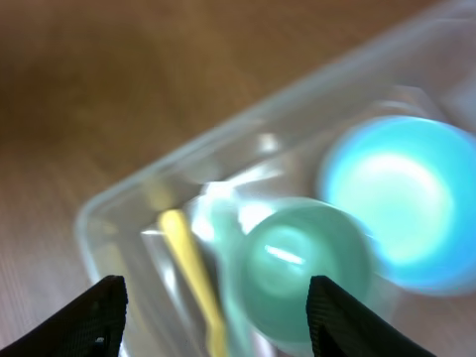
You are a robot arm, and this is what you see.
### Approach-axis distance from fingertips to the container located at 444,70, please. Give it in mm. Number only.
204

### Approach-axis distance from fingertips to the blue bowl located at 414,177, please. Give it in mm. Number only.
172

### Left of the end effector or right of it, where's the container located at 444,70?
right

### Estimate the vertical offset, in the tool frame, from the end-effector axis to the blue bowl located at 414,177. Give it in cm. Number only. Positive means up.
-3.9

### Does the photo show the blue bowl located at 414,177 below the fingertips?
no

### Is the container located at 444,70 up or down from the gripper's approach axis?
up

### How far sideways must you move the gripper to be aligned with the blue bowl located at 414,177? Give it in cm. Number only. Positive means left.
-16.8

